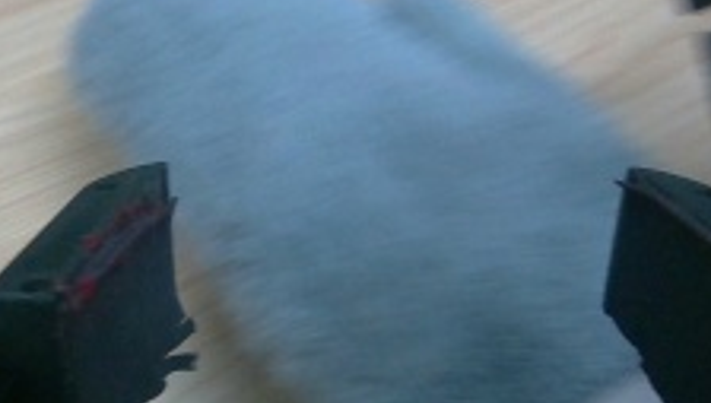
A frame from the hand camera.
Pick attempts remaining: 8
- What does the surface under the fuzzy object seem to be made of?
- It seems to be made of light-coloured wood or something with a wood-grain look.
- How far away from the viewer does the spot at column 544, row 388 sit in inches?
- about 4.7in
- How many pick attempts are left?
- 8 pick attempts
- What is the depth value of the spot at column 217, row 30 in inches?
- about 6.5in
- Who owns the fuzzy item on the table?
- The photo can't tell us that.
- Does the spot at column 404, row 271 or the spot at column 211, row 84 sit farther from the camera?
- the spot at column 211, row 84
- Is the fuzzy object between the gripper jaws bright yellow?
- No, the fuzzy object is a greyish blue.
